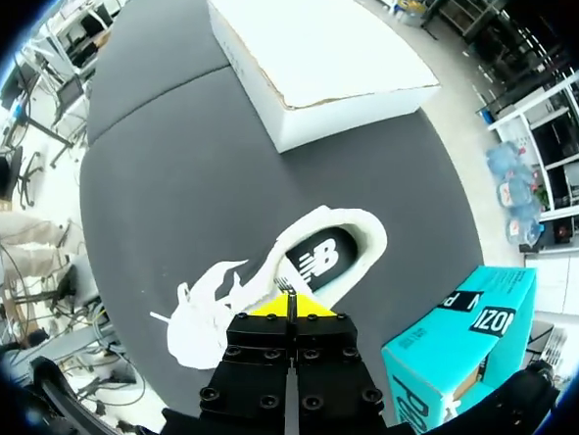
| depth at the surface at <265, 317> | 3.3 in |
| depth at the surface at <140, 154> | 10.4 in |
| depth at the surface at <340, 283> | 7.5 in |
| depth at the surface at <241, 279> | 10.0 in |
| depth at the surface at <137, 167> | 10.3 in |
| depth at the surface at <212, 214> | 10.4 in |
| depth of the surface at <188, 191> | 10.4 in |
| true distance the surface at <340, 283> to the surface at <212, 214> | 7.2 in |
